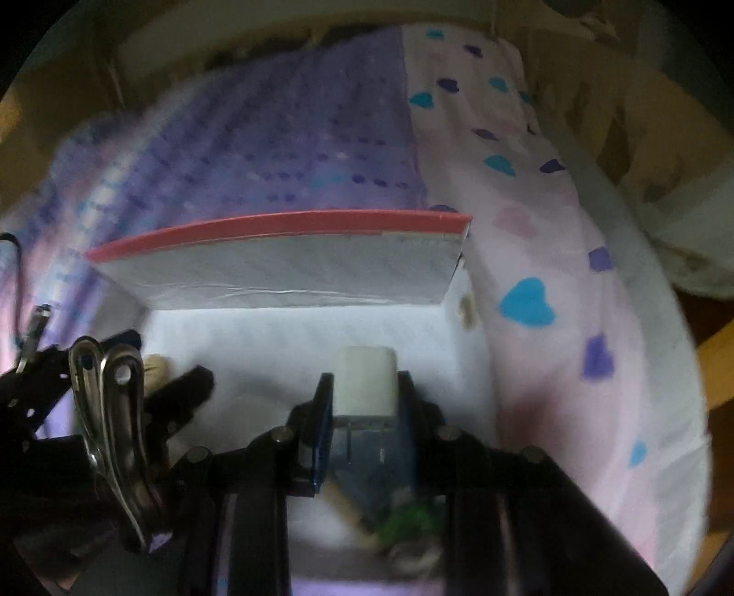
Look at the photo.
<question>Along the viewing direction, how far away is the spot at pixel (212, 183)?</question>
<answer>29.9 centimetres</answer>
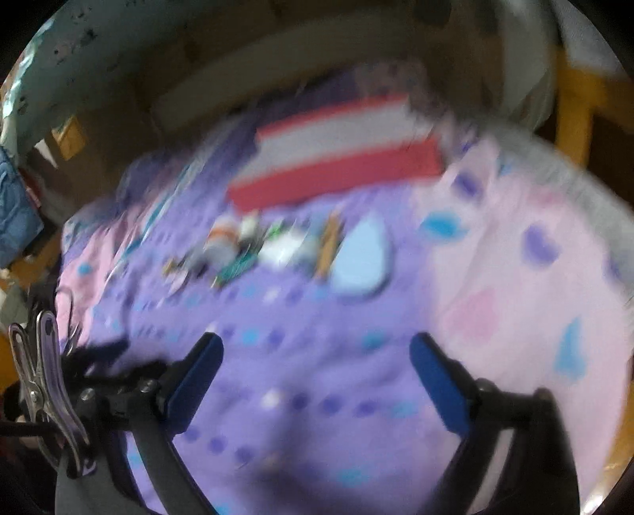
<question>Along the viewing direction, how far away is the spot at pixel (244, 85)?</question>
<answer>122.3 centimetres</answer>
